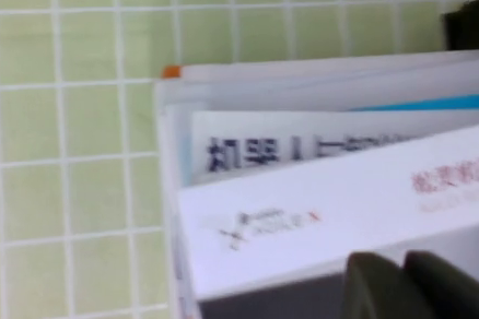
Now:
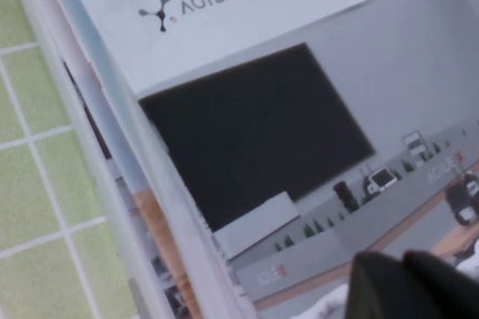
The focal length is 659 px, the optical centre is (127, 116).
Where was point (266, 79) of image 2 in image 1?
[301, 302]
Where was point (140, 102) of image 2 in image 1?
[200, 303]
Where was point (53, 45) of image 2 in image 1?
[166, 178]
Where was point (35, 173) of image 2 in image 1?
[128, 262]
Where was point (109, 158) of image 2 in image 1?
[182, 282]
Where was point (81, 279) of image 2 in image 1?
out of view
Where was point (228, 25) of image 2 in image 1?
[286, 252]
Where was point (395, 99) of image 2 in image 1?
out of view
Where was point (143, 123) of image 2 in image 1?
[197, 318]
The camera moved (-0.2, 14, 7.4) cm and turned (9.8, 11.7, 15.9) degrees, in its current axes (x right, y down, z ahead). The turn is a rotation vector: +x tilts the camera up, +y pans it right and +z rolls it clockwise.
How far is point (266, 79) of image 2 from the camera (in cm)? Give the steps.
Match in image 1: (301, 302)
Lens distortion: small
Corrected for the turn = (301, 302) rotated by (-9.8, -11.7, -15.9) degrees = (230, 381)
Parallax in y = 381 - 79 = 302 px
Pixels from centre = 381 - 116 = 265 px
Depth = (focal length * move down - pixels from centre * move ahead) / parallax = (659 * 14 - 265 * 7.4) / 302 = (9226 - 1961) / 302 = 7265 / 302 = 24.1 cm
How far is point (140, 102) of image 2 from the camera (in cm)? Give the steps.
Match in image 1: (200, 303)
Lens distortion: small
Corrected for the turn = (200, 303) rotated by (-9.8, -11.7, -15.9) degrees = (134, 418)
Parallax in y = 418 - 102 = 316 px
Pixels from centre = 418 - 116 = 302 px
Depth = (focal length * move down - pixels from centre * move ahead) / parallax = (659 * 14 - 302 * 7.4) / 316 = (9226 - 2234.8) / 316 = 6991.2 / 316 = 22.1 cm
